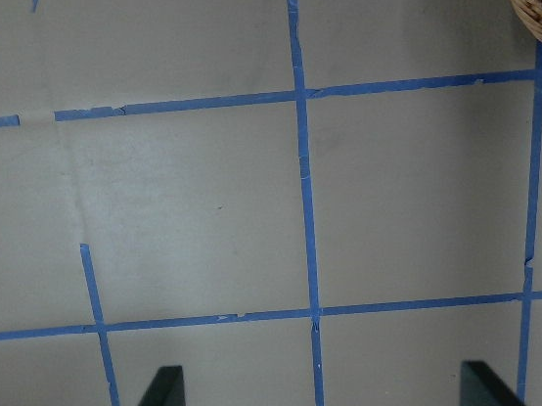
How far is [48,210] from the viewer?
1.617 ft

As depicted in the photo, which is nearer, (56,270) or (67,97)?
(67,97)

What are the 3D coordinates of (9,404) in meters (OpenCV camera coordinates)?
(-0.317, 0.245, 0.555)

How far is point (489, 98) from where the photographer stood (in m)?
0.446

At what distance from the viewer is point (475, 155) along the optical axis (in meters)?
0.460

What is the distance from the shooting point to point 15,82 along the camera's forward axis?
462 mm

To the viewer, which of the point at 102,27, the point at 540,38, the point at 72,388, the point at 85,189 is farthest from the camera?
the point at 72,388

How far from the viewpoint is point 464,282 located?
0.495 meters

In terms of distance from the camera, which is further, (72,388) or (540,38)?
(72,388)

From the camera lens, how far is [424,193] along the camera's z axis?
0.472 meters

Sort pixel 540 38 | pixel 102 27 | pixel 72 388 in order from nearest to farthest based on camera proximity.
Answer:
pixel 540 38, pixel 102 27, pixel 72 388

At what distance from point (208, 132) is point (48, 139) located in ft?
0.542

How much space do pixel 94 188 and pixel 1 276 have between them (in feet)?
0.502

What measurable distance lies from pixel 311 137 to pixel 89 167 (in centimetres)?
23.2

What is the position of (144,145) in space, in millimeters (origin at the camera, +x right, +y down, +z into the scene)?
(-129, -59, 471)

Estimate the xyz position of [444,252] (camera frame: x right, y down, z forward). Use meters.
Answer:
(0.188, 0.054, 0.487)

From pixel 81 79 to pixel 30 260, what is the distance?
0.679ft

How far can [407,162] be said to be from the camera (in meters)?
0.465

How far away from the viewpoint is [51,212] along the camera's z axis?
0.493m

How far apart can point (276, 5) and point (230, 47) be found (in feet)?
0.192

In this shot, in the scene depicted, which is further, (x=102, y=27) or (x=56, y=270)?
(x=56, y=270)

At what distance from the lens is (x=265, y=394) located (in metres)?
0.538

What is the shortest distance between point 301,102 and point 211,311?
251 millimetres
